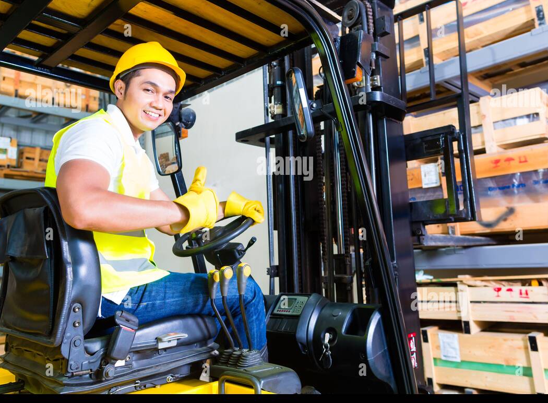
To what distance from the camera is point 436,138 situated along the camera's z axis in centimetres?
316

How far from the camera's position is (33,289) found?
63.8 inches

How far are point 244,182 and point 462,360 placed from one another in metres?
3.90

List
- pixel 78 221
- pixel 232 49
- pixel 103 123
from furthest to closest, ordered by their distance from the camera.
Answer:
pixel 232 49
pixel 103 123
pixel 78 221

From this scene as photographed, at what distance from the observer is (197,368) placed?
1933mm

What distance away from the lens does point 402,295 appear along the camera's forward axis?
293 centimetres

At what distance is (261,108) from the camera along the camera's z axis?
22.3 ft

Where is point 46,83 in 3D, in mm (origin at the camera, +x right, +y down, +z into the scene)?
(-4171, -2159, 8540)

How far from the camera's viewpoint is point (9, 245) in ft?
5.59

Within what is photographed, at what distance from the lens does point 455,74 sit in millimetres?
3884

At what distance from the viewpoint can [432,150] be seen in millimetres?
3172

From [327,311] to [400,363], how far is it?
0.55 m

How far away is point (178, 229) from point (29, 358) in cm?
75

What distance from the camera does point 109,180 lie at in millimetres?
1689

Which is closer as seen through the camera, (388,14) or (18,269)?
(18,269)

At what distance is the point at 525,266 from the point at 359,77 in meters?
2.43

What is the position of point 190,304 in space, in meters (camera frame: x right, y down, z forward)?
(-0.35, 0.43, 1.97)

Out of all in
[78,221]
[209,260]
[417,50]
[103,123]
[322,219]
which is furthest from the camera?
[417,50]

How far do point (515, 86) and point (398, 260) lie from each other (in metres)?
3.08

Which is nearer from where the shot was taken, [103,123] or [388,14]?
[103,123]

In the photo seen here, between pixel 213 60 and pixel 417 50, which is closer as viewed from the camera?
pixel 213 60

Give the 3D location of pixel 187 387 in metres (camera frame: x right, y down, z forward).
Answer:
(-0.34, 0.72, 1.84)
